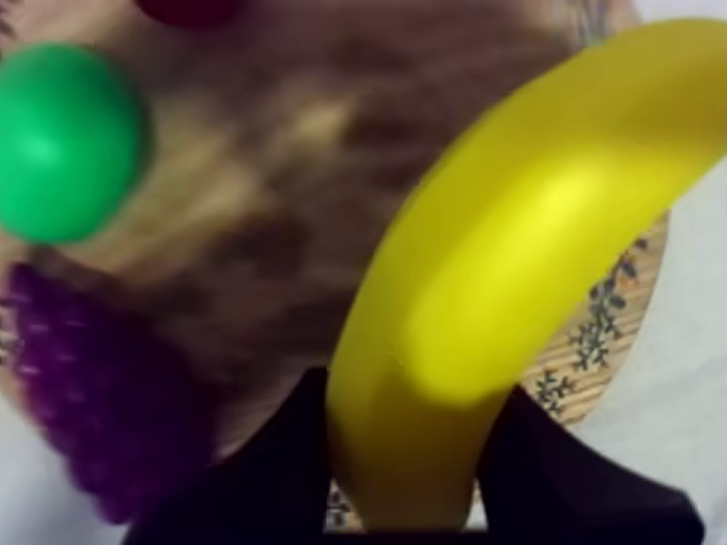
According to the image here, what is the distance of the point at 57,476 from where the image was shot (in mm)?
261

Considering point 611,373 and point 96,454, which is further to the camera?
point 611,373

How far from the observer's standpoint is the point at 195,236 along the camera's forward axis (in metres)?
0.217

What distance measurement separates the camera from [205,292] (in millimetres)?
224

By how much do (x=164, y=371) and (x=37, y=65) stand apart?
126 millimetres

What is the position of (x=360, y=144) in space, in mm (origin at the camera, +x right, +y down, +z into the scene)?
(-1, -47, 205)

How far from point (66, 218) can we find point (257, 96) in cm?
8.2

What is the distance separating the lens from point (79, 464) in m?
0.192

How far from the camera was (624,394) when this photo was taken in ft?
0.795

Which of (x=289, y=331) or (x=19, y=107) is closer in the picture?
(x=19, y=107)

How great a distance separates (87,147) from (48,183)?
0.058 ft

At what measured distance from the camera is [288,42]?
19.2 centimetres

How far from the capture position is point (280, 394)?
0.782 ft

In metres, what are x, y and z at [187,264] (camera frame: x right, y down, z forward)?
(-0.071, -0.003, 0.220)

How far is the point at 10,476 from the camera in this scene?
0.860ft

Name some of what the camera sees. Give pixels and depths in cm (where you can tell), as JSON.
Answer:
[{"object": "banana", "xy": [518, 276]}, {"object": "small red fruit", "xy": [192, 7]}, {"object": "board", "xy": [273, 189], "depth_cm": 21.1}]

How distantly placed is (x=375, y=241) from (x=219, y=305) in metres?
0.069

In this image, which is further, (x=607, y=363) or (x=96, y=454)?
(x=607, y=363)
